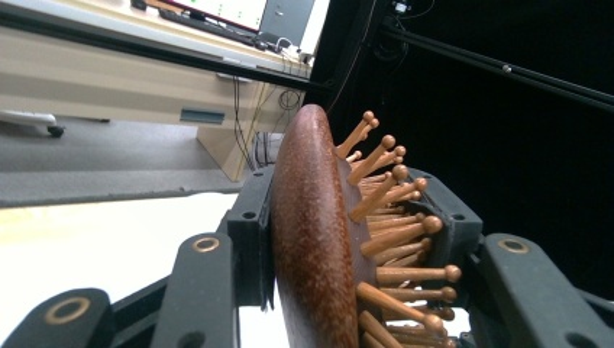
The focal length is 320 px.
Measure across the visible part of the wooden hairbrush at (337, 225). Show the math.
Actual size: about 4.3 cm
Endpoints: (273, 227), (441, 224)
Apparent size = sqrt((441 - 273)^2 + (227 - 224)^2) = 168 px
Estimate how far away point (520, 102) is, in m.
1.059
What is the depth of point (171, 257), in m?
0.384
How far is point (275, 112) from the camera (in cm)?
171.3
